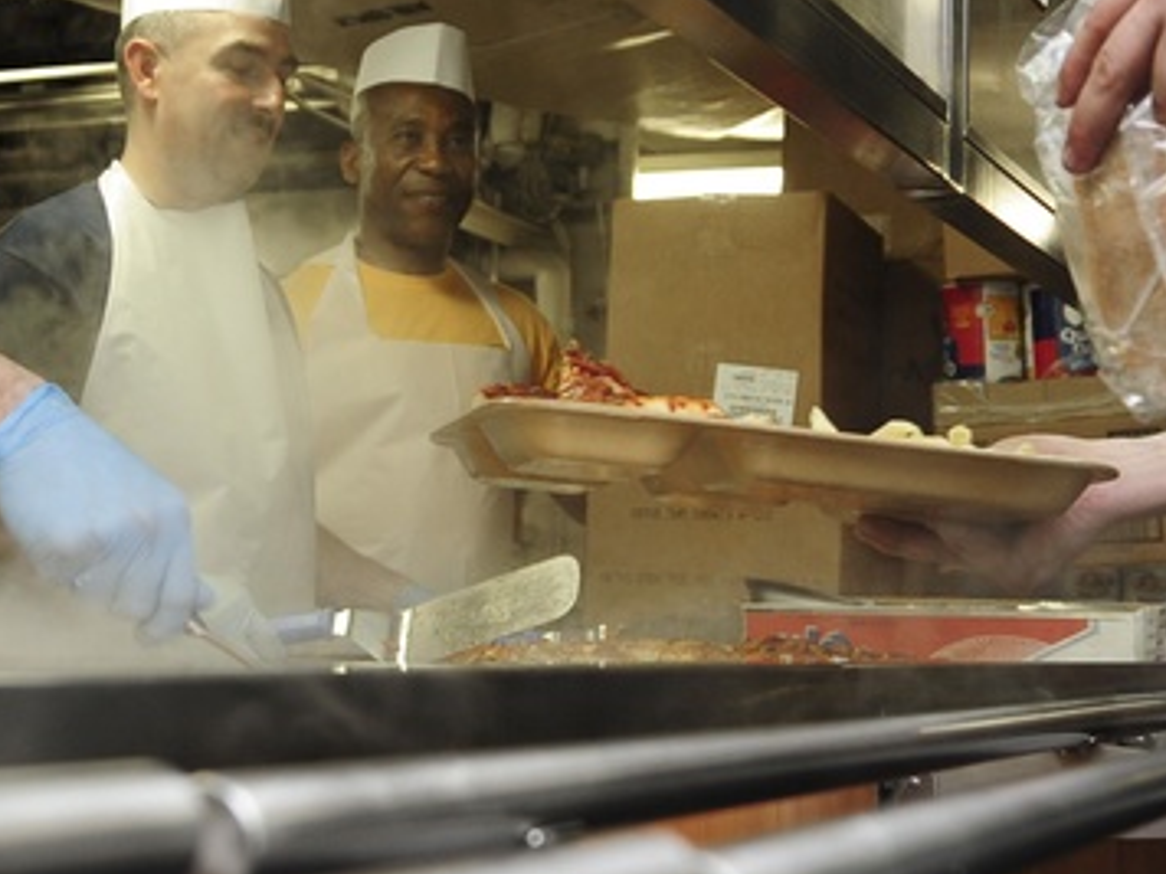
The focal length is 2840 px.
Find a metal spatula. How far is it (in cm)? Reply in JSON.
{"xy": [440, 617], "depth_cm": 226.9}
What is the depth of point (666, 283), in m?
3.49
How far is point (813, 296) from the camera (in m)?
3.40
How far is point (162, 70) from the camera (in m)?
3.23
